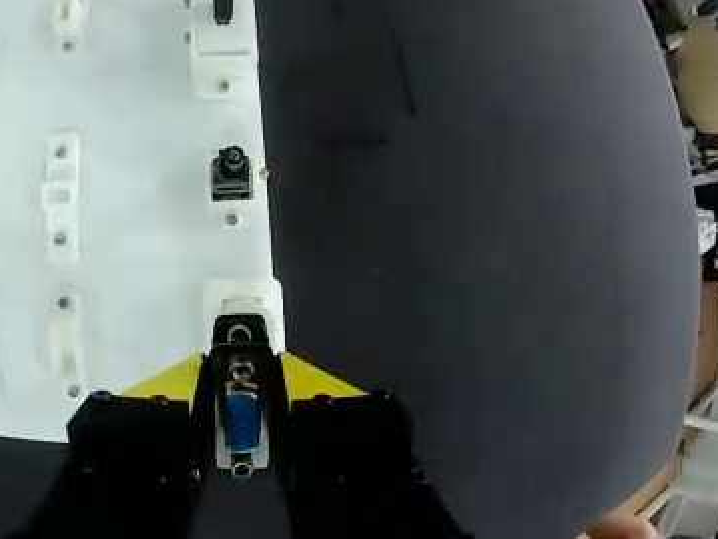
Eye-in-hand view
**Length of the straight line joining the multi-pin plug near <240, 418> and the surface at <371, 354>?**
Taking depth into account, the multi-pin plug near <240, 418> and the surface at <371, 354> are 0.121 m apart.

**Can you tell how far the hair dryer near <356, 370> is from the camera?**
No hair dryer in view, so I can't say.

